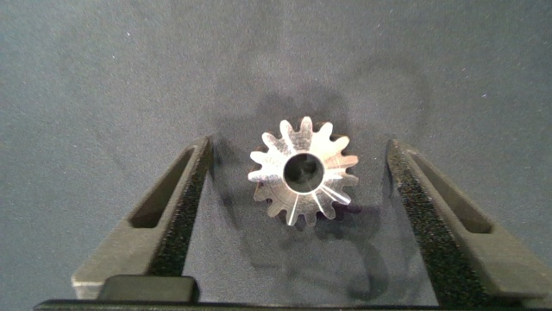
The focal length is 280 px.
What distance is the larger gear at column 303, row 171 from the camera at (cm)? 12.1 cm
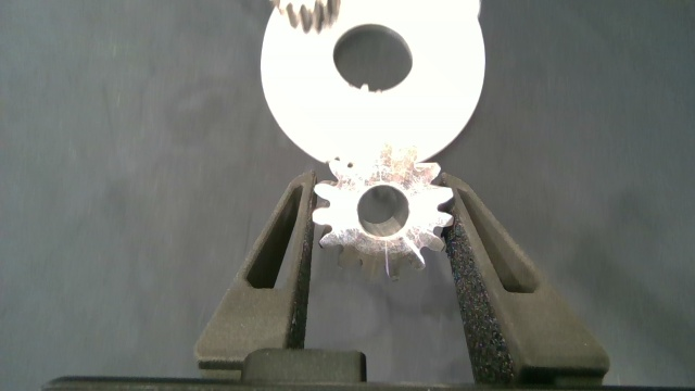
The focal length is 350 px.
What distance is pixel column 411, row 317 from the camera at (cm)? 21.3 cm
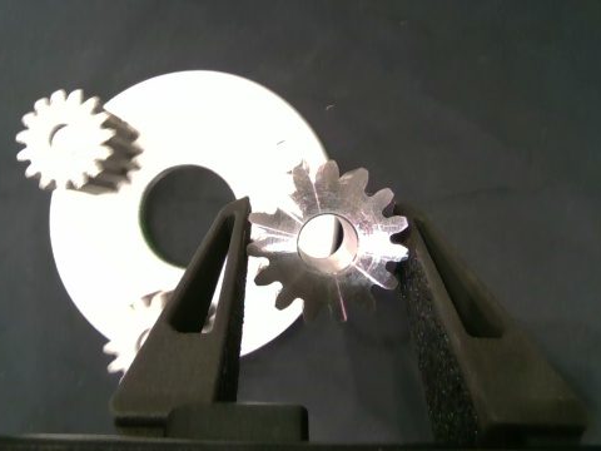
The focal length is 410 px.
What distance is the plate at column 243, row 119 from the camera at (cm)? 18.8 cm
